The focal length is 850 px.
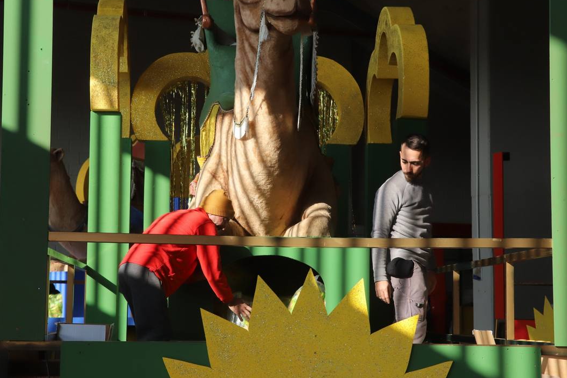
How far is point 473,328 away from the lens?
11346mm

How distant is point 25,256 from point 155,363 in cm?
63

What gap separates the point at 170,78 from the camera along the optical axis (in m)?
5.81

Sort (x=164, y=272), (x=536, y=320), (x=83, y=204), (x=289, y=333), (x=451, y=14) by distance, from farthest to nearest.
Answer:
(x=451, y=14), (x=83, y=204), (x=536, y=320), (x=164, y=272), (x=289, y=333)

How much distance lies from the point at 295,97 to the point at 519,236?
277 inches

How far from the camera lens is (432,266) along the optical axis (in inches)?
192

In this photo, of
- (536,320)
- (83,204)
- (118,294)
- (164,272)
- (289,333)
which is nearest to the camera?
(289,333)

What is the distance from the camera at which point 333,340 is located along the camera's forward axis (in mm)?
3246

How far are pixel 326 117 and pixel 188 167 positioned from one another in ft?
3.59

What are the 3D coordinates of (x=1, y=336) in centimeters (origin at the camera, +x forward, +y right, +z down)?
(312, -104, 54)

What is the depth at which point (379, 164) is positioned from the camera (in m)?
5.77

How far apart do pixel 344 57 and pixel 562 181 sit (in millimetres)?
13306

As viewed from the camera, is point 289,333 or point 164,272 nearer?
point 289,333

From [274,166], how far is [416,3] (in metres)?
10.8

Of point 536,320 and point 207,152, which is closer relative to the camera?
point 207,152

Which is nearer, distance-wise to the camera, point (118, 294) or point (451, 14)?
point (118, 294)

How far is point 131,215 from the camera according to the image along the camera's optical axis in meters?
9.34

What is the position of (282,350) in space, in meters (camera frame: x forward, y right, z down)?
(3.23, 0.00, 0.61)

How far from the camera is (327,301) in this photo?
156 inches

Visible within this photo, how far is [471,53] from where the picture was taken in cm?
1138

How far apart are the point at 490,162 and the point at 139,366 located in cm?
821

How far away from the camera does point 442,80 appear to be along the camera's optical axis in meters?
16.4

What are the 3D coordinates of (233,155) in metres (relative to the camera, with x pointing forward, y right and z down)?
(4.67, -0.27, -0.19)
